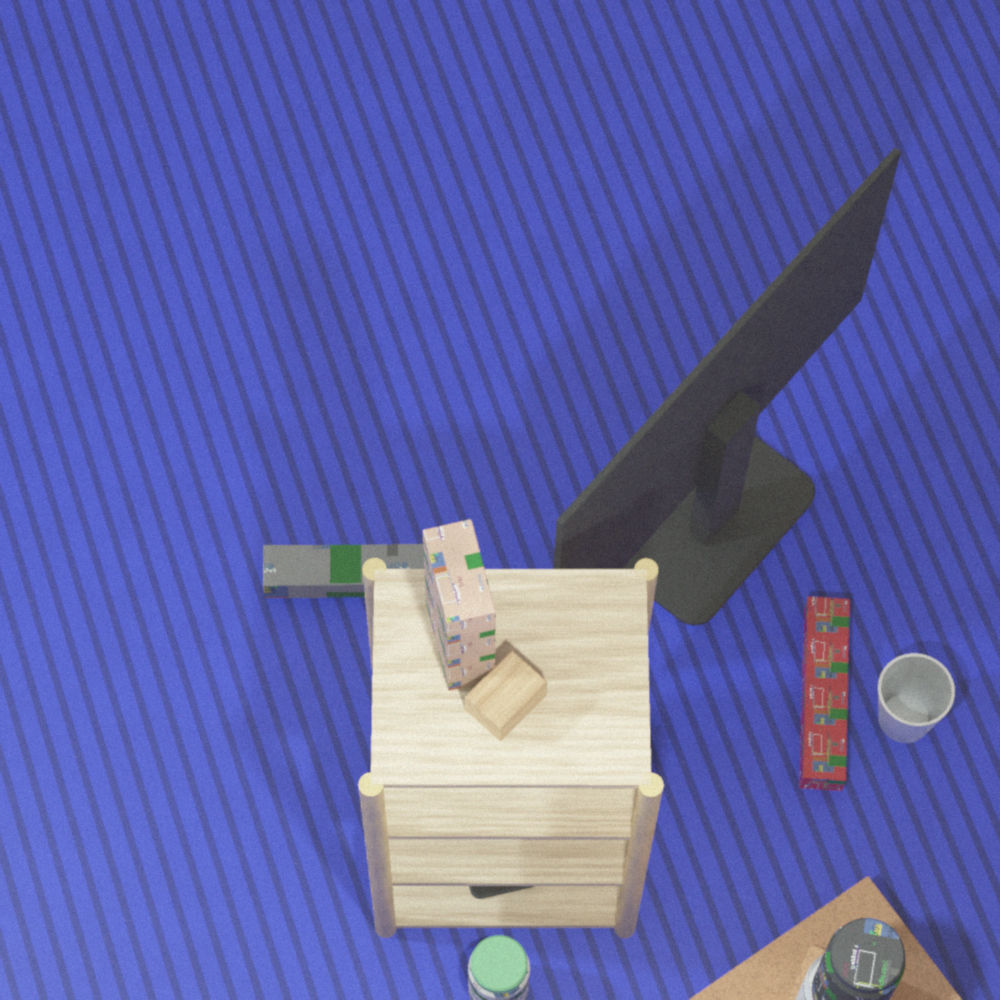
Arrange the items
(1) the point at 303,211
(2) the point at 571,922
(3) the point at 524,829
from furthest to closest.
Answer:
(1) the point at 303,211
(2) the point at 571,922
(3) the point at 524,829

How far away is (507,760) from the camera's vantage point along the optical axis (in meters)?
2.576

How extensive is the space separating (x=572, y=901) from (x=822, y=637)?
0.385 m

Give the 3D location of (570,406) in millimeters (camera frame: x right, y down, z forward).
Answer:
(77, -103, 3243)

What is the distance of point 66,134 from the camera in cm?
337.1

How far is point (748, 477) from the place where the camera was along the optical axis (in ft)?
10.499

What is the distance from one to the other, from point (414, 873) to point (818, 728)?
0.475 meters

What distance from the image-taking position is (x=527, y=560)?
10.402ft

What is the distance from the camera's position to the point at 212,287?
10.815ft

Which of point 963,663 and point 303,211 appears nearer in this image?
point 963,663

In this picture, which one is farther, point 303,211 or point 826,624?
point 303,211

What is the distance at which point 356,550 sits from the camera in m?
3.133

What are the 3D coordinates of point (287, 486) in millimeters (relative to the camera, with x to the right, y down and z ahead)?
(-231, -15, 3202)

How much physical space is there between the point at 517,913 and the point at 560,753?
47.4 centimetres

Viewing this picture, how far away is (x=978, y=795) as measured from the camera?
3.072 metres

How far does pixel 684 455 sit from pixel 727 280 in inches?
17.12

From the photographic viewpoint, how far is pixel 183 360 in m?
3.261

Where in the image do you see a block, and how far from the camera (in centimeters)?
(506,695), 255.9 centimeters
